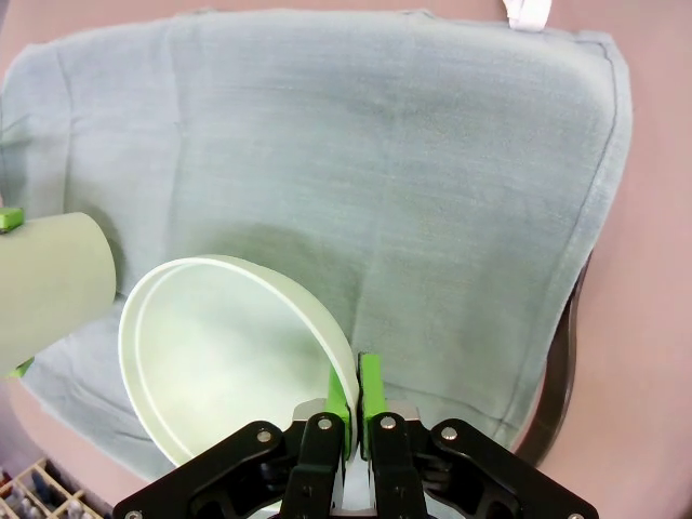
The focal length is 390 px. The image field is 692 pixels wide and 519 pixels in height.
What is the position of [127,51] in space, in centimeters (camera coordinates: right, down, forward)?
(-12.2, -12.0, 17.0)

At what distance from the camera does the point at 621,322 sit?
151 mm

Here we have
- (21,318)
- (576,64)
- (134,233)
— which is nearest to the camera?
(576,64)

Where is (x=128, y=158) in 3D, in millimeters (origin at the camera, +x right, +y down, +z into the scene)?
(-127, -63, 197)

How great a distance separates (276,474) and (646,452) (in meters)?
0.20

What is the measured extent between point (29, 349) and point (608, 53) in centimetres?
30.0

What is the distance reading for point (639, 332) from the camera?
149 mm

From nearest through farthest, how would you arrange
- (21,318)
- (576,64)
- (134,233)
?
(576,64), (21,318), (134,233)

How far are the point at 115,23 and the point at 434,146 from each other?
21.8 cm

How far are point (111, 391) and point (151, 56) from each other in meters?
0.23

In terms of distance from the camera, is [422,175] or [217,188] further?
[217,188]

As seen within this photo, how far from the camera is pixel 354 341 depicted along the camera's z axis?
0.586ft

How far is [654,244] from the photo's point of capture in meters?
0.14

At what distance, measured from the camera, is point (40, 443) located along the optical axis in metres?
0.35

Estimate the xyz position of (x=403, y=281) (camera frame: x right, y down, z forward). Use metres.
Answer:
(0.024, 0.006, 0.168)

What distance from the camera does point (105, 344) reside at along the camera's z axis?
23.9 centimetres

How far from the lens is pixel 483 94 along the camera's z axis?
0.437ft

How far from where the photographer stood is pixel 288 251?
18.0 cm

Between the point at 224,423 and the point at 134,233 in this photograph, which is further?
the point at 134,233

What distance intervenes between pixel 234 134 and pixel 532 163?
0.13 metres

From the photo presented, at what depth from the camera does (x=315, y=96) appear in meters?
0.16

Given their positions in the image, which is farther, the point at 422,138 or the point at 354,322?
the point at 354,322

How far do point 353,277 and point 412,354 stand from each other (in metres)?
0.04
